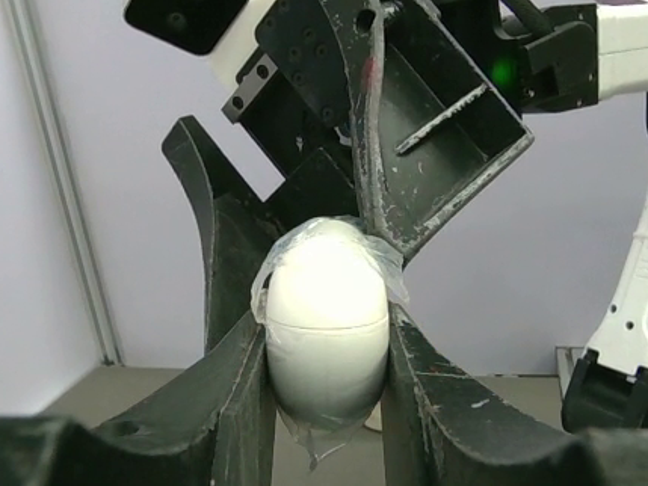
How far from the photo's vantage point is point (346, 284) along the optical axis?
4.52 inches

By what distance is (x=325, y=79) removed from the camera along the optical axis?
0.227m

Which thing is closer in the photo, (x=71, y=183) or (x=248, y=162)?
(x=248, y=162)

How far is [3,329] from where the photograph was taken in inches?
32.84

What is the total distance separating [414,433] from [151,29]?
0.226m

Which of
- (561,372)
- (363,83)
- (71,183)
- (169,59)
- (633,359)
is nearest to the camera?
(363,83)

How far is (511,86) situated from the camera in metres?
0.307

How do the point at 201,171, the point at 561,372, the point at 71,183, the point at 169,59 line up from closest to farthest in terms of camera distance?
the point at 201,171, the point at 561,372, the point at 169,59, the point at 71,183

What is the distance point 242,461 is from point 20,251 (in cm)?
90.3

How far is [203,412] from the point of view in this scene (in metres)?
0.082

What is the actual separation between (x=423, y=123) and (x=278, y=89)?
90 mm

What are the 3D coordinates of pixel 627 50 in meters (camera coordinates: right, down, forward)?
(0.187, -0.118, 0.359)

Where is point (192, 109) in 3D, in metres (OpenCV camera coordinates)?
(-0.192, -0.195, 0.862)

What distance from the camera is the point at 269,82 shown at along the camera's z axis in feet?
0.821

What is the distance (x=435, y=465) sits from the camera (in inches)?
2.56

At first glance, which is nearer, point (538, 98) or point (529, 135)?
point (529, 135)

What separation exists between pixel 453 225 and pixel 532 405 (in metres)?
0.252

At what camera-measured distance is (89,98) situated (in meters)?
0.904

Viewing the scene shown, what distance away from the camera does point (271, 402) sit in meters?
0.119

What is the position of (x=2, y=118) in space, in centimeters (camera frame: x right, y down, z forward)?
(-46.6, -18.0, 84.8)

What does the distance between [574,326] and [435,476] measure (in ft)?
2.674

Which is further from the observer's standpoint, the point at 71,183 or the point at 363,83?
the point at 71,183

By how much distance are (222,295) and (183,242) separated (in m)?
0.746
